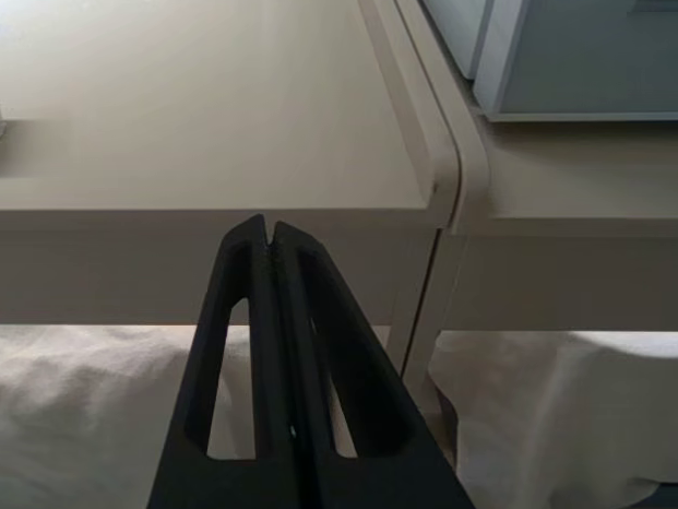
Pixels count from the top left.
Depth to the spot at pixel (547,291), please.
0.459 m
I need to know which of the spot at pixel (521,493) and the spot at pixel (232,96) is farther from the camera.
the spot at pixel (521,493)
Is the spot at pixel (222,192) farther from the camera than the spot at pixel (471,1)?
no
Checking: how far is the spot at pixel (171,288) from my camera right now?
0.423 m
